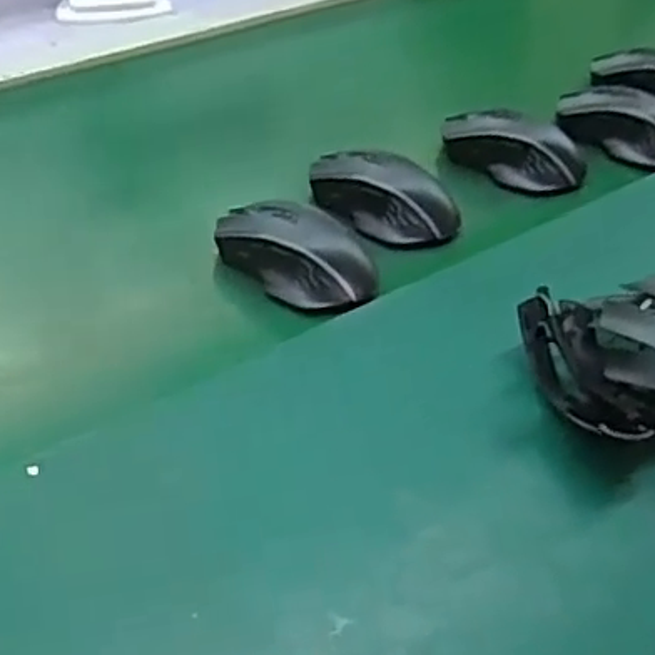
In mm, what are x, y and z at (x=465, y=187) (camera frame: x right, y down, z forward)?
(111, -112, 764)

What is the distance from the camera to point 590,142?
0.832 m

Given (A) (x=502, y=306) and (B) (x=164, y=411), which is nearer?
(B) (x=164, y=411)

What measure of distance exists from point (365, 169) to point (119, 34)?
0.335m

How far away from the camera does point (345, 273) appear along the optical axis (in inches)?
24.32

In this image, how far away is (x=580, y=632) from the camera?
17.65 inches

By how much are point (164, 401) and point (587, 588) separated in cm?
26.2

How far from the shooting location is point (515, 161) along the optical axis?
753 mm

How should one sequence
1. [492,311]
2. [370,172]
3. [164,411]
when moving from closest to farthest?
[164,411] → [492,311] → [370,172]

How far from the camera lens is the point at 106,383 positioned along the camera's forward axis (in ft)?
1.873

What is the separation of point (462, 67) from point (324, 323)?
82.3 centimetres

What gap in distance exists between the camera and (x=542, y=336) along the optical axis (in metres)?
0.570

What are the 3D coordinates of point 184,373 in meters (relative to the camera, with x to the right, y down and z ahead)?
(-0.091, 0.030, 0.588)

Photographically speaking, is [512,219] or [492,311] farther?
[512,219]

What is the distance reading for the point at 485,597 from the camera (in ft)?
1.506

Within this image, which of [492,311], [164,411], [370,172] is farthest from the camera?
[370,172]

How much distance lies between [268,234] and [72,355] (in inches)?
5.97

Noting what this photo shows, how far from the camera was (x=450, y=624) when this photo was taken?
44.6 cm

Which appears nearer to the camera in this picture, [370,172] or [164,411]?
[164,411]

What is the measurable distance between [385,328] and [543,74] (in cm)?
98.7

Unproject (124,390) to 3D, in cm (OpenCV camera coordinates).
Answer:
(-12.5, 3.9, 56.7)

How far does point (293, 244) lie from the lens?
61.2cm

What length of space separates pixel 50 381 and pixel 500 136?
400 millimetres
